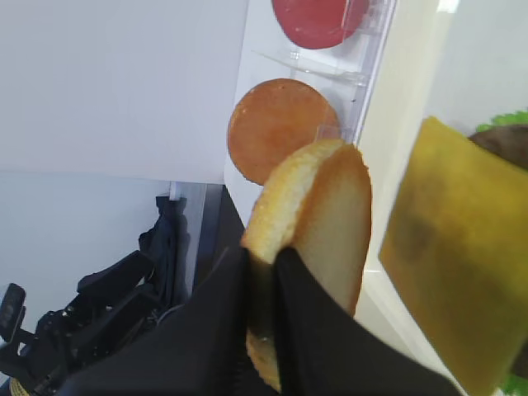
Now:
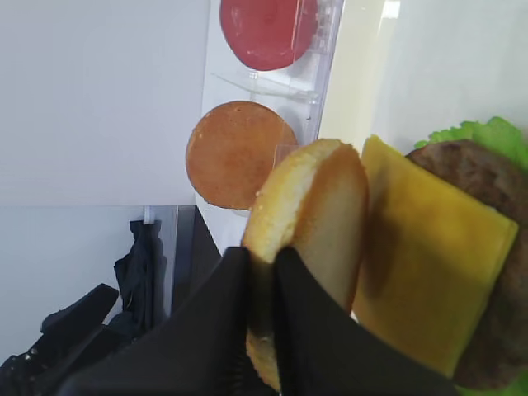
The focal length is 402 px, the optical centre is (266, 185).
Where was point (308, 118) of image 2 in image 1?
[353, 100]
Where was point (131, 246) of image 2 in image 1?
[156, 221]
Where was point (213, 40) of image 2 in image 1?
[252, 18]
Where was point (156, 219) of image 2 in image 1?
[181, 196]
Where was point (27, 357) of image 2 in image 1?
[64, 314]
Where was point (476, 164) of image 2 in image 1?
out of view
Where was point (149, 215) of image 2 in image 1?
[175, 192]
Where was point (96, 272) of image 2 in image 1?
[125, 242]
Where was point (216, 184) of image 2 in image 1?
[256, 161]
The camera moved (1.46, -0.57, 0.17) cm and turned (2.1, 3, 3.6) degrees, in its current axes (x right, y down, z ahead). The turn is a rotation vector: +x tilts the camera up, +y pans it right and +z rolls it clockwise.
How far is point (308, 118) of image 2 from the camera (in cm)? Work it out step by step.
Match in image 1: (353, 100)
Lens distortion: small
Corrected for the turn = (353, 100) rotated by (-2.1, -3, -3.6) degrees = (326, 111)
Shift in x = 326 − 308 = 18 px
Pixels from centre = 326 − 266 = 60 px
Depth = (focal length × move right − pixels from centre × move ahead) ÷ shift = (402 × 1.46 − 60 × 0.17) ÷ 18 = (586.92 − 10.2) ÷ 18 = 576.72 ÷ 18 = 32.0 cm
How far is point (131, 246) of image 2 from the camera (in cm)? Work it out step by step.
Match in image 1: (156, 221)
Lens distortion: small
Corrected for the turn = (156, 221) rotated by (-2.1, -3, -3.6) degrees = (136, 244)
Shift in x = 136 − 131 = 5 px, too small to triangulate
Estimated depth ≈ 148.0 cm
